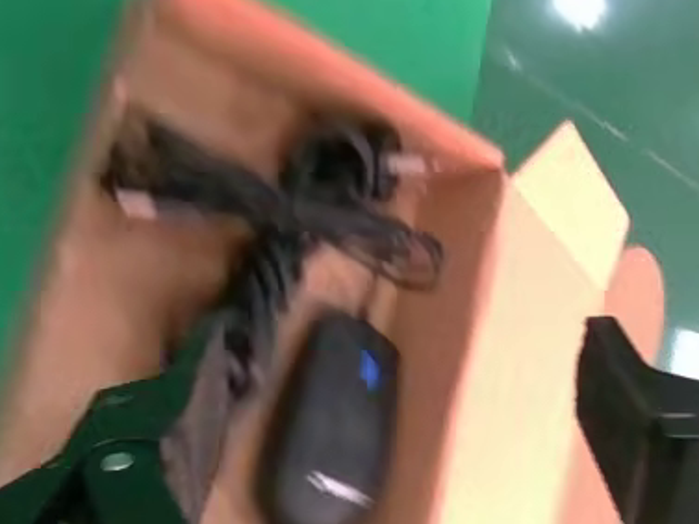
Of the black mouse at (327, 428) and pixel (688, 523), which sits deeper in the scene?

the black mouse at (327, 428)

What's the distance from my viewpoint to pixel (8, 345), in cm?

30.2 centimetres

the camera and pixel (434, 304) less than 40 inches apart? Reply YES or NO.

YES

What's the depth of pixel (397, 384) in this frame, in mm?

382 millimetres

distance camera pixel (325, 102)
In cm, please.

36.6 centimetres

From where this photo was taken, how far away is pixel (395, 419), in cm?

37.7 centimetres

